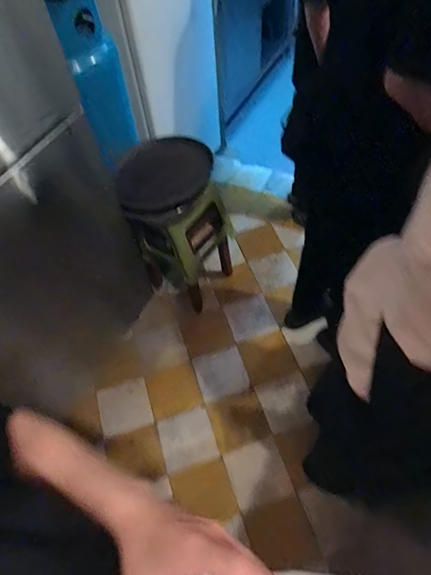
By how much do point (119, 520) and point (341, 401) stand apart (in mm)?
1075

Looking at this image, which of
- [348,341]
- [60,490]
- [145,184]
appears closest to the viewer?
[60,490]

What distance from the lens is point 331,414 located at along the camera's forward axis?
1.239 meters

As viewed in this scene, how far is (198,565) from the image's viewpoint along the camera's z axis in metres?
0.256

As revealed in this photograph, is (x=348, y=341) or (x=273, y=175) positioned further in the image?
(x=273, y=175)

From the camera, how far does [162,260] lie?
1.461 meters

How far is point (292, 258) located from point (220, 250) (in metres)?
0.404

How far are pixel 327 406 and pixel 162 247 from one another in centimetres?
81.3

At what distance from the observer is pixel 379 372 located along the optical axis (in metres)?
1.175

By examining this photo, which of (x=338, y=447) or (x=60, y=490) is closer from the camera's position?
(x=60, y=490)

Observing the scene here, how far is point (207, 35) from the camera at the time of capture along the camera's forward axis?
5.582 ft

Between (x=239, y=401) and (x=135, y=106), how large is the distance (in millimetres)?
1259

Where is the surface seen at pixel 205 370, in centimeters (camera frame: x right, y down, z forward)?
(-3.8, 31.8, 143.0)

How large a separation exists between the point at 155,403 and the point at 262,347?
0.472 meters

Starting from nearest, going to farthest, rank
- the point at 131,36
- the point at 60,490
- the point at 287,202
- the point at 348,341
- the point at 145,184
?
the point at 60,490 → the point at 348,341 → the point at 145,184 → the point at 131,36 → the point at 287,202

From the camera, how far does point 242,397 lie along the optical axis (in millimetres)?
1367

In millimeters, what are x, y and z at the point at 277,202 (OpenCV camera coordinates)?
(314, -425, 1948)

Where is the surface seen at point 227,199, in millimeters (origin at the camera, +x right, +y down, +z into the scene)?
(64, -448, 1974)

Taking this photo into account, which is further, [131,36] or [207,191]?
[131,36]

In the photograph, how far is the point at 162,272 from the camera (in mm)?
1494

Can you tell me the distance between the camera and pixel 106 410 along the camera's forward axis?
4.601 feet

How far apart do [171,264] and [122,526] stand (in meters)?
1.206

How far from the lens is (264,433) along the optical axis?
4.244 feet
